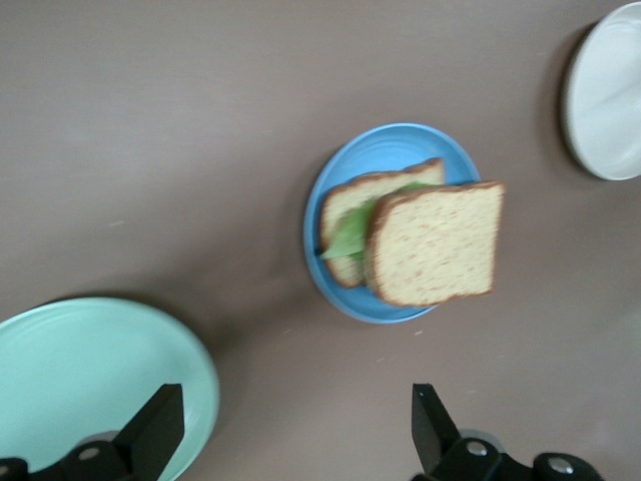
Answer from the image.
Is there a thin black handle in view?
no
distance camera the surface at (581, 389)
around 22.9 in
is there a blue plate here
yes
